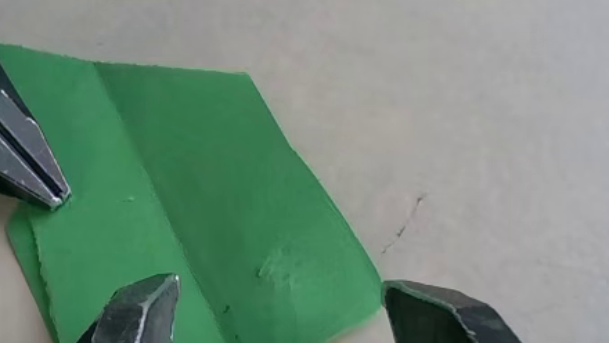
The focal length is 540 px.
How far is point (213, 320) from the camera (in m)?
0.126
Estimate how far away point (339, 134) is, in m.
0.150
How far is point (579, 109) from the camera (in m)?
0.145
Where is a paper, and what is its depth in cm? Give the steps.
Location: (190, 186)
Endpoints: (26, 276), (276, 124)
Apparent size = √((276 - 26)² + (276 - 124)²) = 293 px
True size ≈ 7.9 cm
Distance from the camera = focal length · true size / apparent size = 540 · 7.9 / 293 = 14.6 cm
